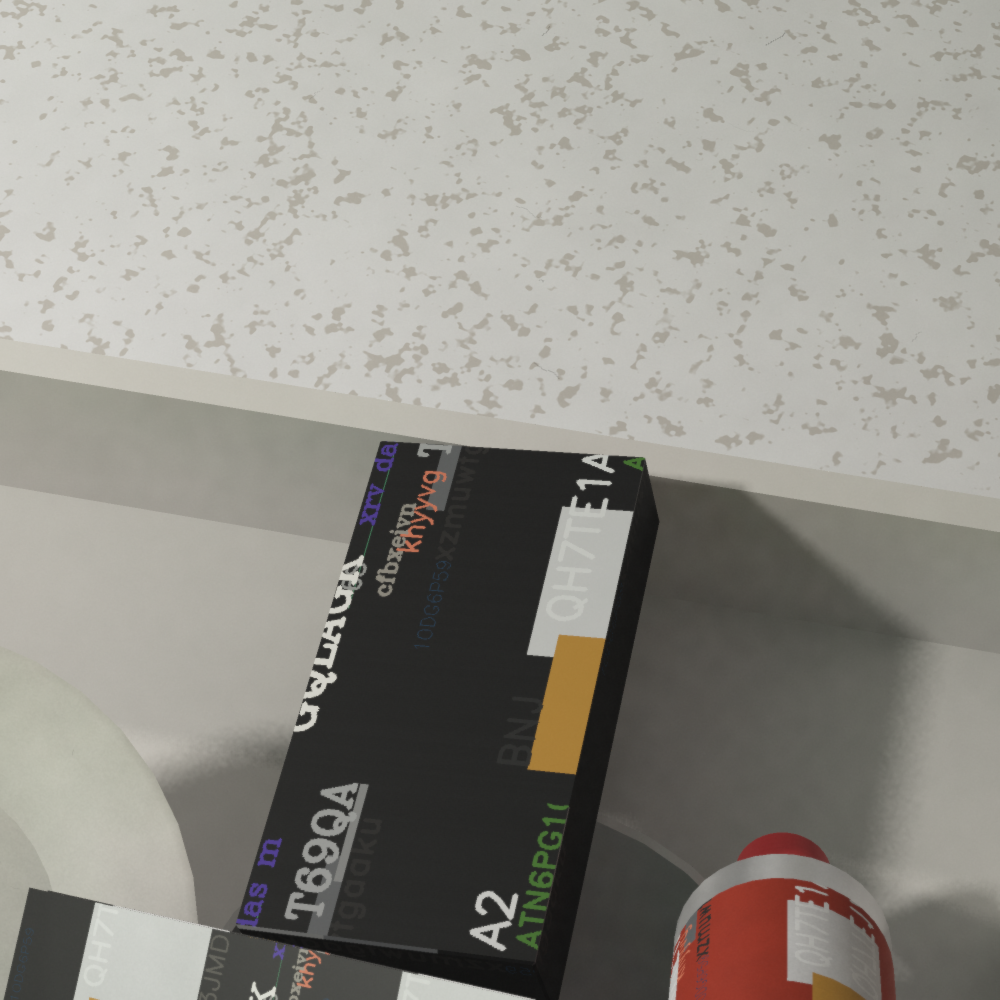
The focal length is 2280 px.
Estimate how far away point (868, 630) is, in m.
0.824
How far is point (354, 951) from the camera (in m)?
0.664
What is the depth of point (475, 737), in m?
0.691
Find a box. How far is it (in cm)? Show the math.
Location: (460, 716)
Edge pixels: (313, 666), (614, 734)
Apparent size = √((614 - 313)² + (734 - 666)²) = 309 px
Real size ≈ 9.7 cm
Depth = focal length · real size / apparent size = 2280 · 9.7 / 309 = 71.6 cm
